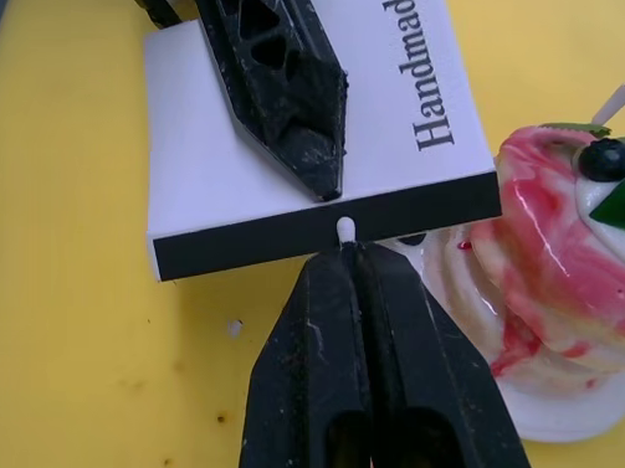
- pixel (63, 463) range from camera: 14 cm
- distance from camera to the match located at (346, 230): 11 cm
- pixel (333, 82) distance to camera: 11 cm
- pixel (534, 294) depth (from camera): 15 cm
